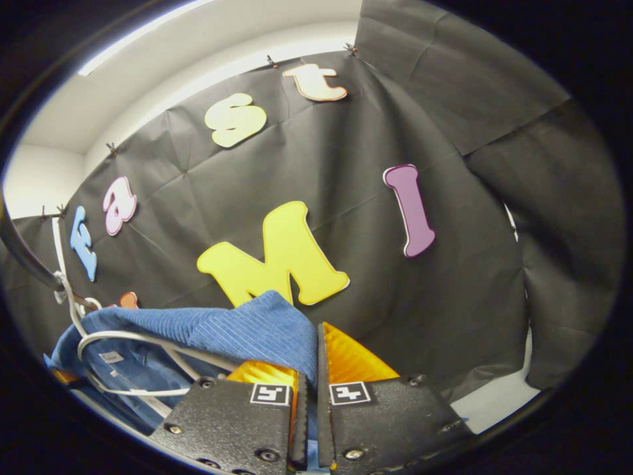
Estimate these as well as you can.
how far away is the spot at pixel (432, 228) from the camera in this shot
Report lengths in centimetres. Tell me briefly. The spot at pixel (432, 228) sits 60.1cm from the camera.
Could you check if the spot at pixel (260, 144) is closer to the camera than 100cm? Write 1 for yes and 0 for no. 1
Let me check the distance from the spot at pixel (380, 160) to the spot at pixel (432, 228). Report lengths in centimetres. Tell me briefly. The Euclidean distance from the spot at pixel (380, 160) to the spot at pixel (432, 228) measures 29.2cm.
Tell me the distance from the viewpoint to the spot at pixel (321, 314). Report lengths in centimetres. Tell me briefly. The spot at pixel (321, 314) sits 54.9cm from the camera.
